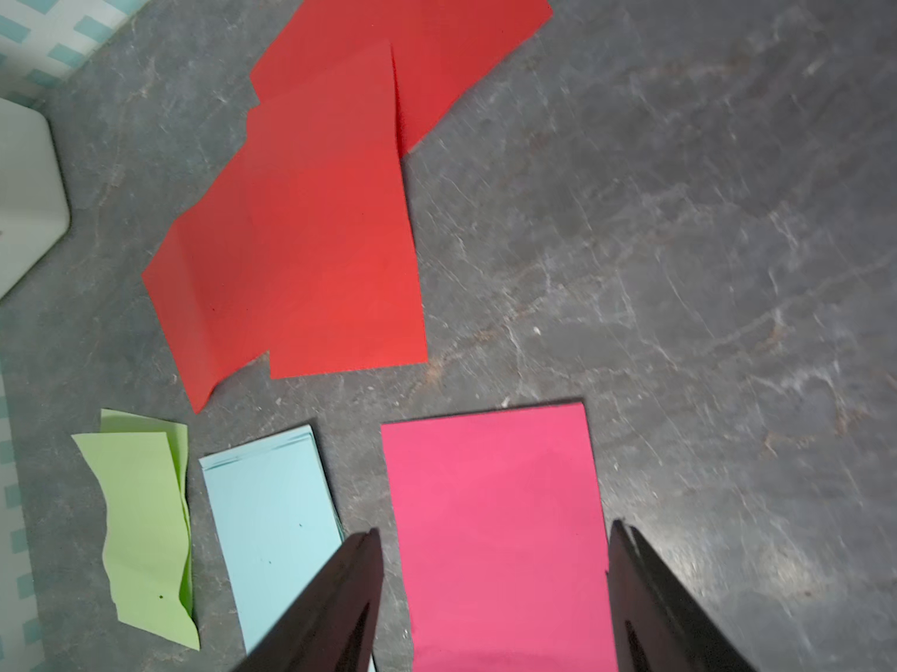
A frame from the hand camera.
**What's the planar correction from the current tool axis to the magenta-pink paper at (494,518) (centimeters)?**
right by 0.3 centimeters / down by 12.3 centimeters

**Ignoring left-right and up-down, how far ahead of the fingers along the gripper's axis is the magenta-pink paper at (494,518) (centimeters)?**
approximately 11.9 centimeters

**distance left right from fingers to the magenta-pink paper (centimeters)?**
right by 0.3 centimeters

